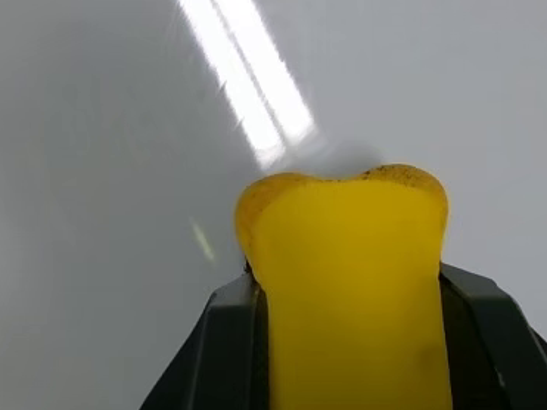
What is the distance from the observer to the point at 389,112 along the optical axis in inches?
4.68

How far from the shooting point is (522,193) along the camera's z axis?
0.115m

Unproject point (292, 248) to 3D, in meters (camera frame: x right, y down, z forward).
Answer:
(0.003, 0.007, 0.088)

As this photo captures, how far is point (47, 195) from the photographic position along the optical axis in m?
0.114

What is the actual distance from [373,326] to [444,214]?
0.080ft

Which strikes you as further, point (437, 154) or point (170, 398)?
point (437, 154)

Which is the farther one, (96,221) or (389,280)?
(96,221)

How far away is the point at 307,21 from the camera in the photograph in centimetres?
12.0

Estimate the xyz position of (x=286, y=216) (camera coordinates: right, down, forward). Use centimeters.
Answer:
(0.2, 0.2, 9.0)

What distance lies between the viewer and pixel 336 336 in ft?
0.266

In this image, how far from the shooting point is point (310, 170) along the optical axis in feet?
0.385

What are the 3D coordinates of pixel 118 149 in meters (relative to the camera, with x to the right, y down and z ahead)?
(-0.030, -0.011, 0.116)

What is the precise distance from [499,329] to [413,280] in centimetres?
1.6

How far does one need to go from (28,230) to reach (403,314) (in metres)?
0.073

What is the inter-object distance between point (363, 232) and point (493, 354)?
0.027 meters

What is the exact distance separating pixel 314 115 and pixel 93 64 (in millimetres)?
45

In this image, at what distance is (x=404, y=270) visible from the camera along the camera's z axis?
0.284 feet

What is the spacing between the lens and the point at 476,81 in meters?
0.120

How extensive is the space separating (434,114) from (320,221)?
4.5 cm

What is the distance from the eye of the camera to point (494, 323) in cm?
7.4

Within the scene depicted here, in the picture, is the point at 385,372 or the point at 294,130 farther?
the point at 294,130
